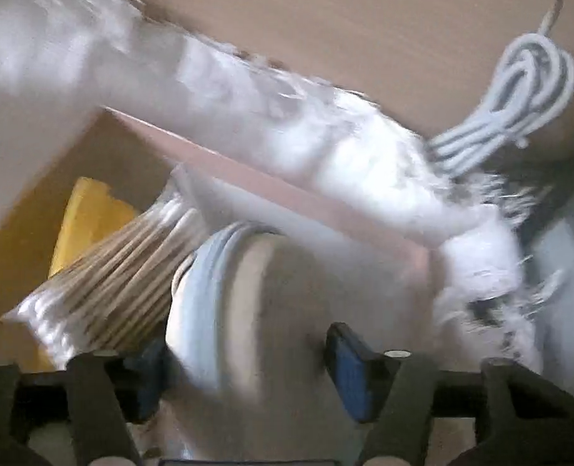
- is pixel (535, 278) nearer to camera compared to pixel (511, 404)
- No
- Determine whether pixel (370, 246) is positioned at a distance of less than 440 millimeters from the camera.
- Yes
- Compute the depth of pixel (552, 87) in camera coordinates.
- It's roughly 239 millimeters from the lens.
